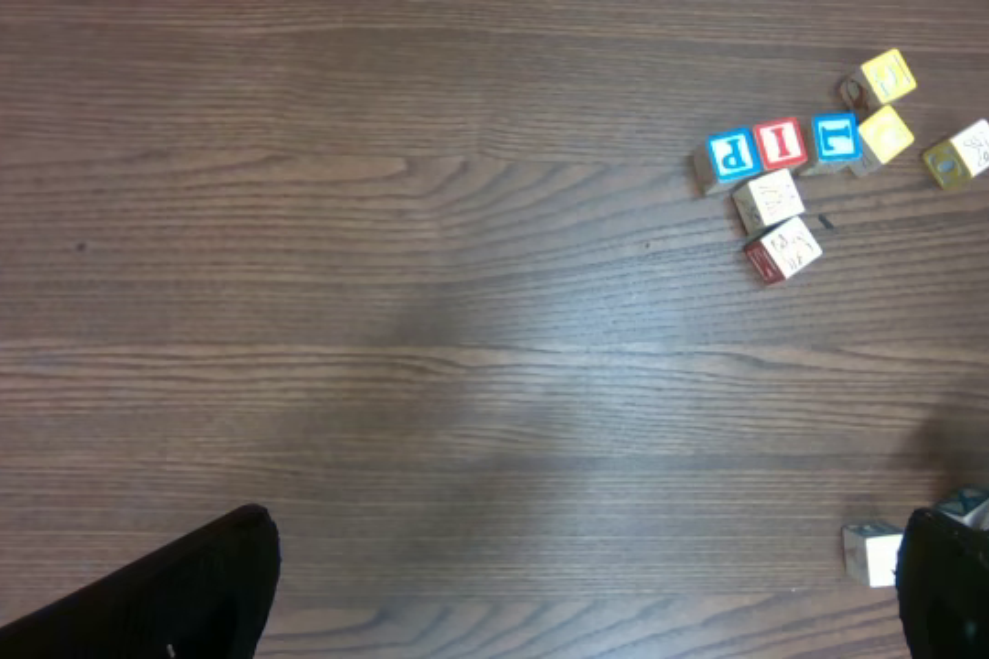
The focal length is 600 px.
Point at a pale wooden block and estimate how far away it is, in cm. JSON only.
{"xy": [766, 200], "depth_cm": 37.6}
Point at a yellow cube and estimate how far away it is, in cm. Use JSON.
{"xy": [883, 130], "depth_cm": 38.7}
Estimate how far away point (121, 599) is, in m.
0.064
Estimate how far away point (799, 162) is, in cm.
38.0
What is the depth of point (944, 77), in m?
0.429
